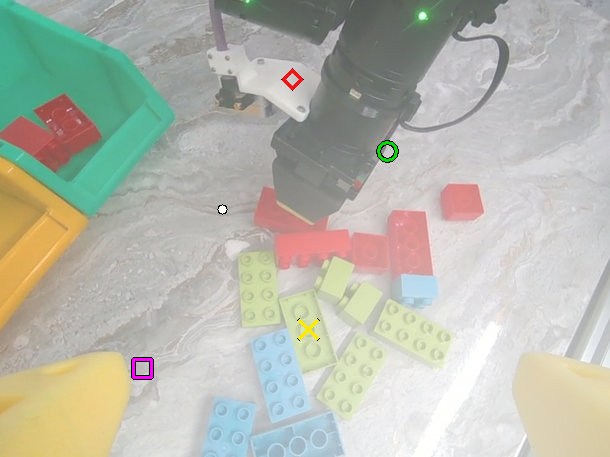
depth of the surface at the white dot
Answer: approximately 363 mm
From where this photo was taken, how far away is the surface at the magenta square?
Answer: approximately 307 mm
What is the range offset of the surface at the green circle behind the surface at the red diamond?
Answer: approximately 140 mm
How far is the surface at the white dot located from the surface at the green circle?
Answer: approximately 180 mm
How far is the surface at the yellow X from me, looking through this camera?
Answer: approximately 324 mm
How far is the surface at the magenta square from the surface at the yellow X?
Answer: approximately 135 mm
